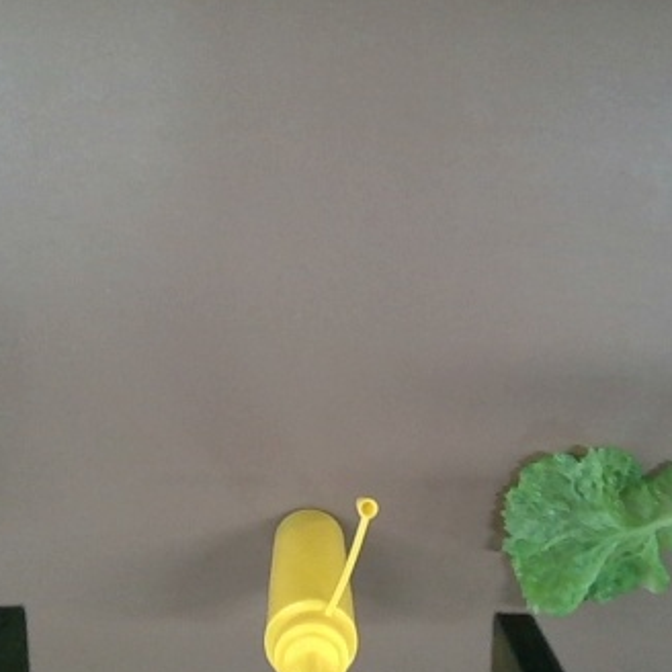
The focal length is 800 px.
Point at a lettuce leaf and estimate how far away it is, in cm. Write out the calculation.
Position in the image: (589, 521)
Endpoints: (625, 452), (645, 590)
Apparent size = sqrt((645 - 625)^2 + (590 - 452)^2) = 139 px
True size: about 9.8 cm
Depth = focal length * true size / apparent size = 800 * 9.8 / 139 = 56.4 cm
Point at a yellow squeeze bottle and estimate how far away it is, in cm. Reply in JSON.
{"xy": [310, 636], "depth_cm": 39.5}
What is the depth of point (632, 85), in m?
0.507
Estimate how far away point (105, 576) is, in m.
0.541
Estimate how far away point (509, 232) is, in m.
0.518
